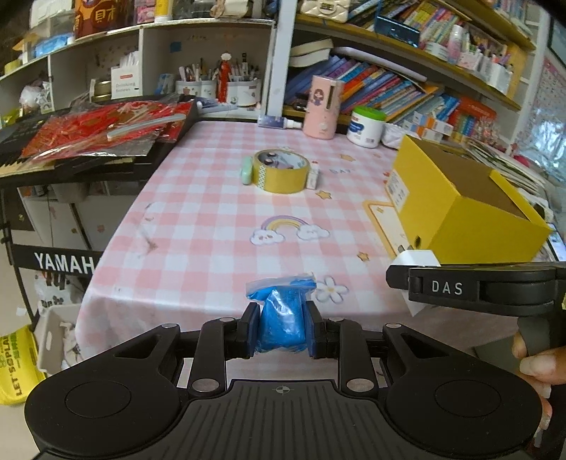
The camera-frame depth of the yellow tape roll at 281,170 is 0.386 m.
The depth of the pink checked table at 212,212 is 0.353 m.
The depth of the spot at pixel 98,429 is 0.036 m.
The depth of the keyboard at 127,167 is 0.433 m.
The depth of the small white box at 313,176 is 0.420 m.
